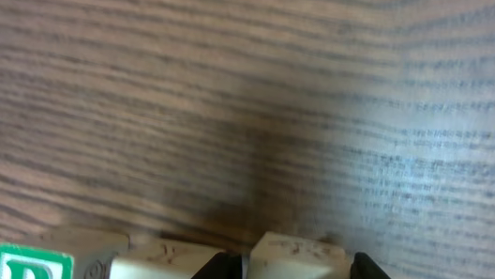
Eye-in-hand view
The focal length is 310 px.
Operator: What lateral offset do the fingertips have to make up to be aligned with the pale wooden cube at (51, 269)? No need to be exact. Spell it out.
Robot: Eight centimetres left
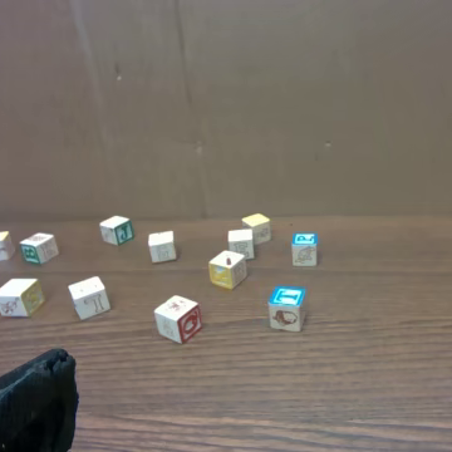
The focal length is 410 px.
Operator: What lateral offset do the fingertips have to make up to be aligned with the wooden cube at (180, 320)? No need to be exact. Spell it out.
Robot: Ten centimetres left
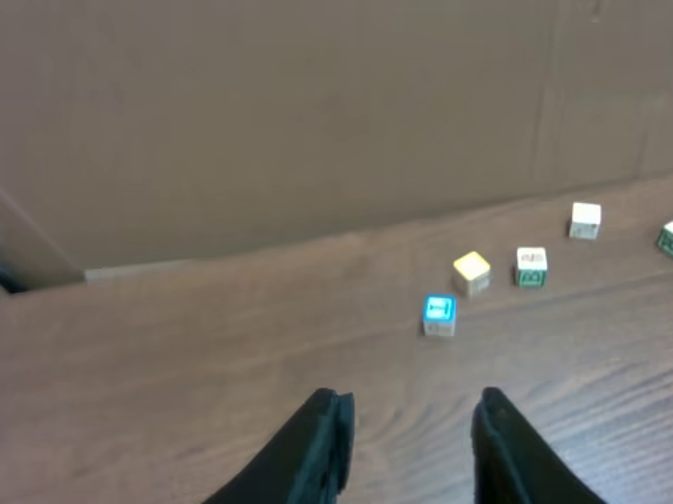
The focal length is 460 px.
Operator: What lateral offset do the fingertips have to make up to be aligned with the dotted cube at (439, 314)? No need to be exact. Spell it out.
Robot: Four centimetres right
